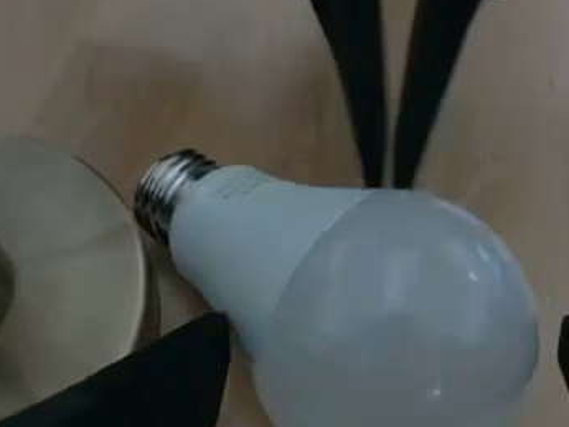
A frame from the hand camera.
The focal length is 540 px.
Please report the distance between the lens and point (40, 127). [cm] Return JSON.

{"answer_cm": 17.6}

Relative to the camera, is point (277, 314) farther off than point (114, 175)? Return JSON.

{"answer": false}

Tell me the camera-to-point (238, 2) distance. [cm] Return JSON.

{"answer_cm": 22.0}

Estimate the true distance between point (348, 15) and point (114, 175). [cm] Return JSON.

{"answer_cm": 8.5}

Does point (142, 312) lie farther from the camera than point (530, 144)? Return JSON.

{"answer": false}

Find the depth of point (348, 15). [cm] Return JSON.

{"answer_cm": 13.0}

